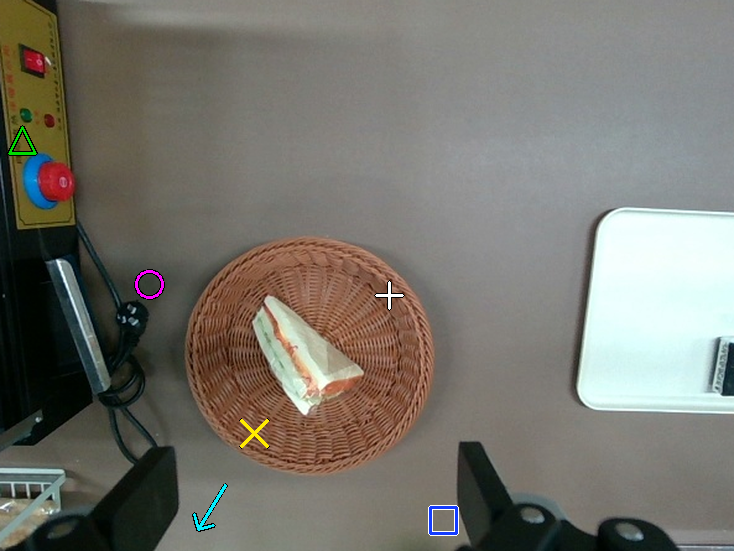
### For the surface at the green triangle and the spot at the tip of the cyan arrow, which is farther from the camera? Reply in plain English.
That would be the spot at the tip of the cyan arrow.

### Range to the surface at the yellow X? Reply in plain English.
The depth is 60.3 centimetres.

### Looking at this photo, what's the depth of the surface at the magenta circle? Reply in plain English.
Approximately 60.9 centimetres.

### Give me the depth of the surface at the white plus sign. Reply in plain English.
About 57.4 centimetres.

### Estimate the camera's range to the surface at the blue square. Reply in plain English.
The camera is 66.2 centimetres from the surface at the blue square.

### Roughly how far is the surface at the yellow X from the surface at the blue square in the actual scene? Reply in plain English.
Roughly 29.5 centimetres.

